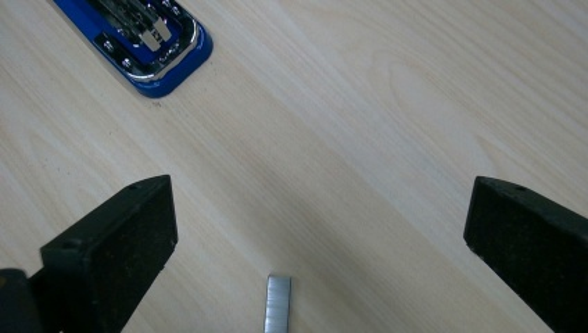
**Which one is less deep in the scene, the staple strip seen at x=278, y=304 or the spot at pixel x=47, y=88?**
staple strip seen at x=278, y=304

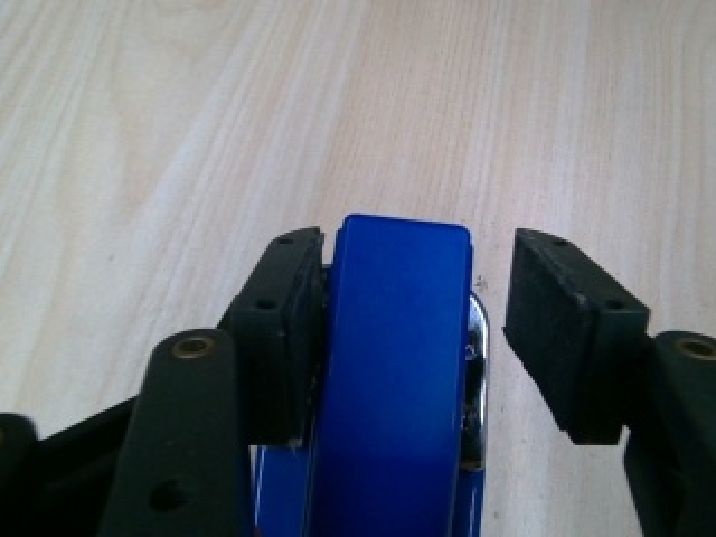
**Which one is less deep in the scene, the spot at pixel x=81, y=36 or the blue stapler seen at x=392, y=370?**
blue stapler seen at x=392, y=370

